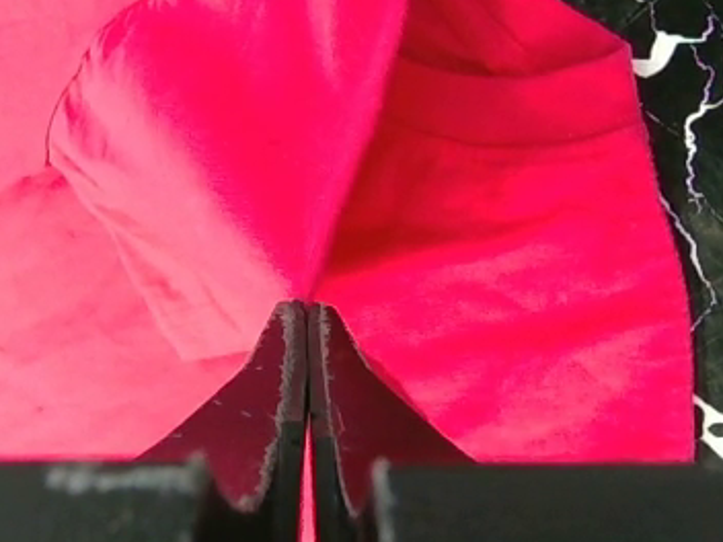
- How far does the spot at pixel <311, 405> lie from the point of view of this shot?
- About 10.0 cm.
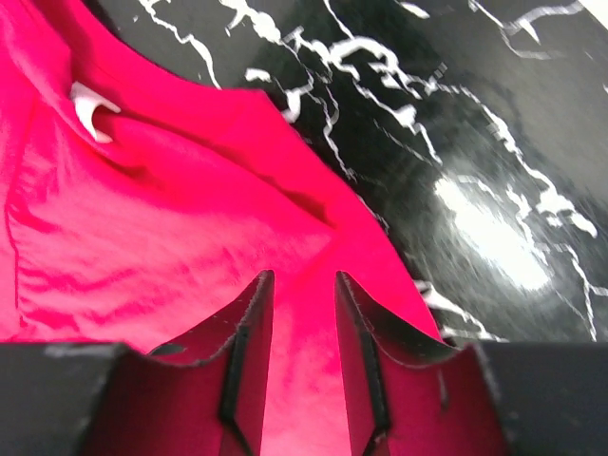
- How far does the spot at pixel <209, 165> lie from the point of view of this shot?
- About 17.6 cm.
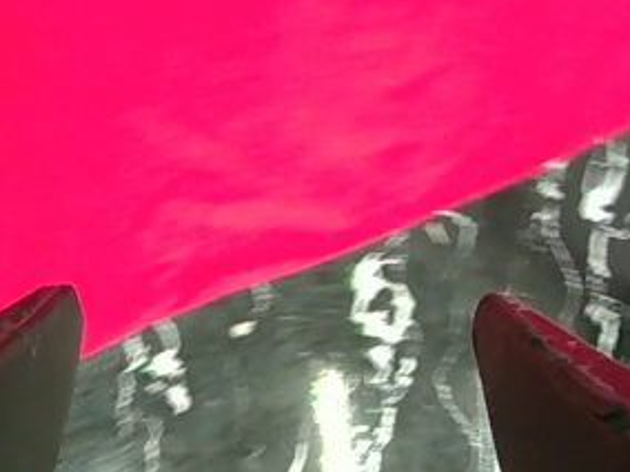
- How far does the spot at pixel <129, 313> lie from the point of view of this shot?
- About 27.7 cm.
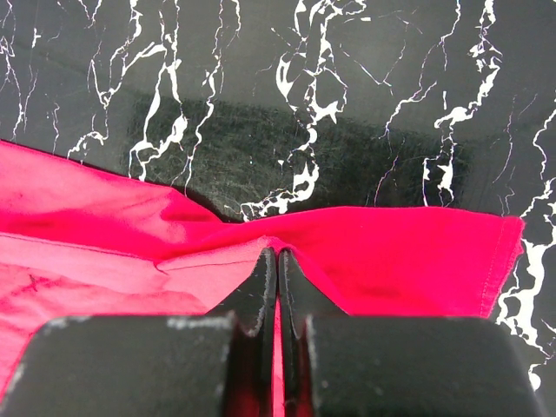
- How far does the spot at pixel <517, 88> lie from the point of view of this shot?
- About 20.2 cm.
